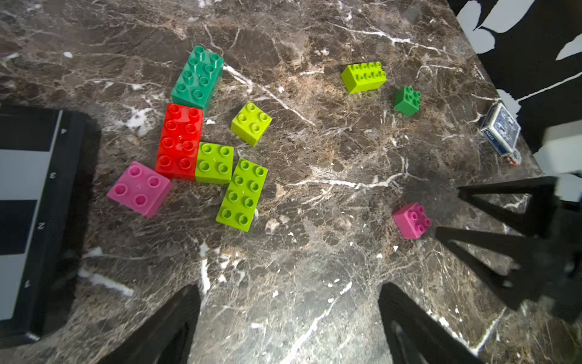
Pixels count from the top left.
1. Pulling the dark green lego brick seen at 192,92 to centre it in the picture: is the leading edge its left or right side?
Right.
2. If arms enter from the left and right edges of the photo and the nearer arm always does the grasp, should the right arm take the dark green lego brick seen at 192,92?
No.
